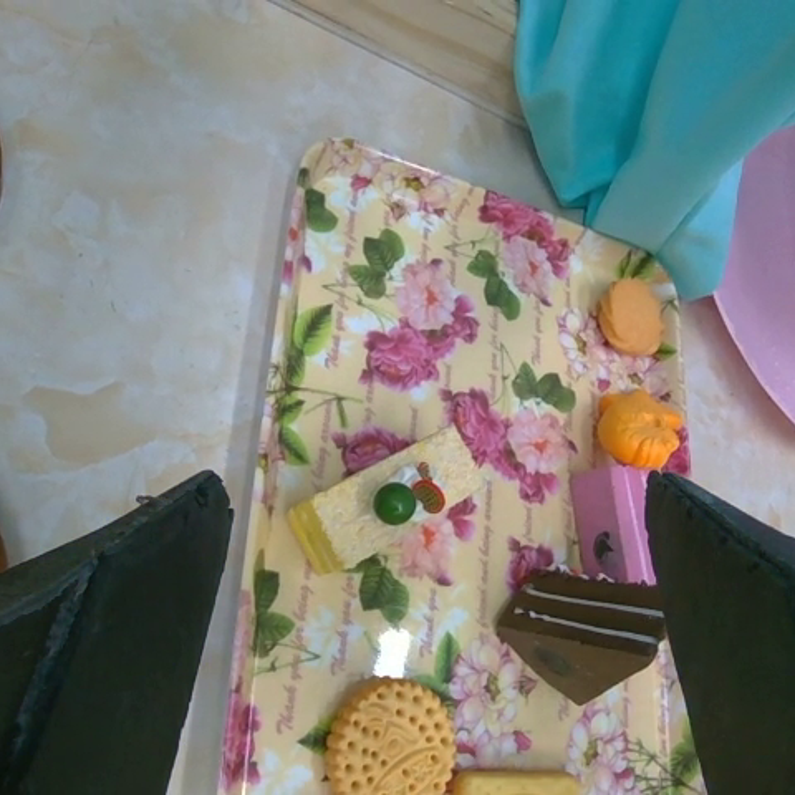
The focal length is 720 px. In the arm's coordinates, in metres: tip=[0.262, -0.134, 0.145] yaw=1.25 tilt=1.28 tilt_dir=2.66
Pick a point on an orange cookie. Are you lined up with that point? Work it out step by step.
Orange cookie: at (391, 752)
Going straight down, the gripper lands at: (265, 566)
Error right in the image ≈ 0.047 m
Error up in the image ≈ -0.062 m
Image right, in the arm's axes = (cos(yaw), sin(yaw)) = (cos(1.25), sin(1.25)) = (0.315, 0.949)
Image up, in the arm's axes = (-sin(yaw), cos(yaw)) = (-0.949, 0.315)
Move = error right × image right + error up × image up = 0.047 × (0.315, 0.949) + (-0.062) × (-0.949, 0.315) = (0.074, 0.025) m
New position = tip + move = (0.262, -0.134) + (0.074, 0.025) = (0.336, -0.109) m
Distance to move = √(0.074² + 0.025²) = 0.078 m
Lined up (within 0.02 m)? 0.078 ≥ 0.02, so no
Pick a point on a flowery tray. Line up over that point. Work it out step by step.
Flowery tray: at (436, 332)
Going straight down, the gripper lands at: (265, 566)
Error right in the image ≈ 0.067 m
Error up in the image ≈ 0.106 m
Image right, in the arm's axes = (cos(yaw), sin(yaw)) = (cos(1.25), sin(1.25)) = (0.315, 0.949)
Image up, in the arm's axes = (-sin(yaw), cos(yaw)) = (-0.949, 0.315)
Move = error right × image right + error up × image up = 0.067 × (0.315, 0.949) + 0.106 × (-0.949, 0.315) = (-0.079, 0.097) m
New position = tip + move = (0.262, -0.134) + (-0.079, 0.097) = (0.183, -0.037) m
Distance to move = √((-0.079)² + 0.097²) = 0.125 m
Already lined up (within 0.02 m)? 0.125 ≥ 0.02, so no
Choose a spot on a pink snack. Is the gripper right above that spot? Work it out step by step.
Pink snack: at (607, 489)
Going straight down, the gripper lands at: (265, 566)
Error right in the image ≈ 0.141 m
Error up in the image ≈ 0.038 m
Image right, in the arm's axes = (cos(yaw), sin(yaw)) = (cos(1.25), sin(1.25)) = (0.315, 0.949)
Image up, in the arm's axes = (-sin(yaw), cos(yaw)) = (-0.949, 0.315)
Move = error right × image right + error up × image up = 0.141 × (0.315, 0.949) + 0.038 × (-0.949, 0.315) = (0.008, 0.146) m
New position = tip + move = (0.262, -0.134) + (0.008, 0.146) = (0.270, 0.012) m
Distance to move = √(0.008² + 0.146²) = 0.146 m
Lined up (within 0.02 m)? 0.146 ≥ 0.02, so no
